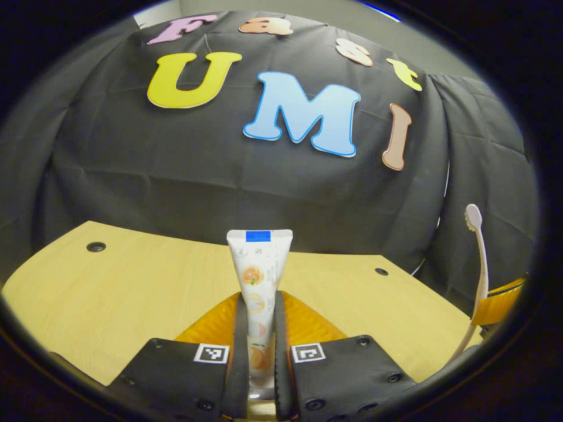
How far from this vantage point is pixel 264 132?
1.643 ft

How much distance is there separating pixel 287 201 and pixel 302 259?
0.207 metres

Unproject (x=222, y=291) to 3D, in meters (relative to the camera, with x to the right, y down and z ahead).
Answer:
(-0.110, 0.176, 0.319)

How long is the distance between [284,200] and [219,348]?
0.522 m

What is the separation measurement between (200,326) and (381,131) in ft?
2.542

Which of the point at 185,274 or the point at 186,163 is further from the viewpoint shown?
the point at 186,163

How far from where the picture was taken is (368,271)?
54.5cm

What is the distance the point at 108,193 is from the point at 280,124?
614 millimetres

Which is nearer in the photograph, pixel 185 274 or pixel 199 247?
pixel 185 274

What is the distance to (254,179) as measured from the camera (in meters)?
0.530

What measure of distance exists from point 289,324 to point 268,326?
0.75 inches

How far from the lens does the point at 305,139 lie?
53.6cm

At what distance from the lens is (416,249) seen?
62.9 cm

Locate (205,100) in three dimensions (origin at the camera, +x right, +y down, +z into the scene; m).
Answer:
(-0.210, -0.374, 0.429)

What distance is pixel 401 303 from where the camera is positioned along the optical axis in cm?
36.2

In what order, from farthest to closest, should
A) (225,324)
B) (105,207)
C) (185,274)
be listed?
1. (105,207)
2. (185,274)
3. (225,324)

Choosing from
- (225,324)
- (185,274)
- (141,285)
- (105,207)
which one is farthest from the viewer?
(105,207)

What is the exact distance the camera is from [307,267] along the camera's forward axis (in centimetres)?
51.1

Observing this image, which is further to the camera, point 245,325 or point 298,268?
point 298,268

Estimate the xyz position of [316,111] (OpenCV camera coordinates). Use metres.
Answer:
(0.120, -0.359, 0.513)

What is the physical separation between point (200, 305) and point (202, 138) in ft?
1.564

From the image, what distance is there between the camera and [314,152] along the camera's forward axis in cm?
55.3

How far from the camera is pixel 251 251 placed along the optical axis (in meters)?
0.100
